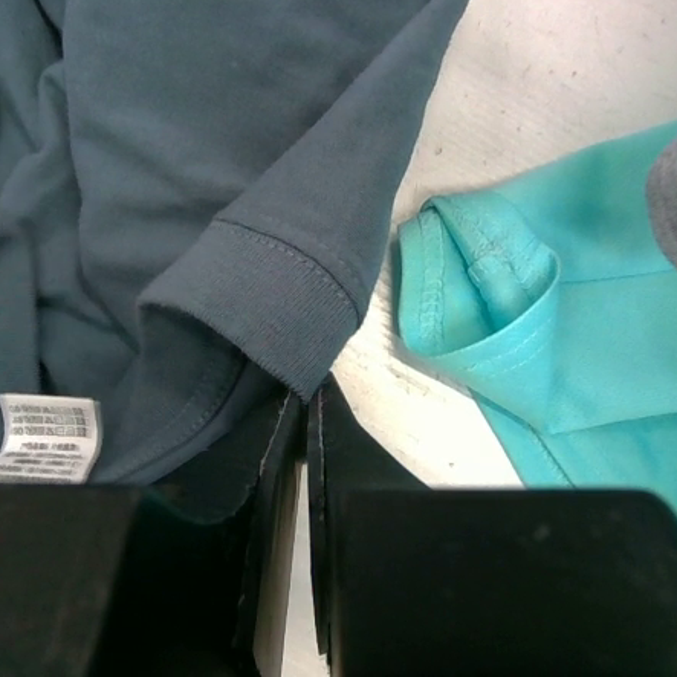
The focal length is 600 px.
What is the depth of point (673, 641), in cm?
3.0
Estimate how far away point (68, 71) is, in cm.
18.4
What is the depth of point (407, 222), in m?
0.195
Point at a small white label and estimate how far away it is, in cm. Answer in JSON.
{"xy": [52, 433], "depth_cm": 15.9}
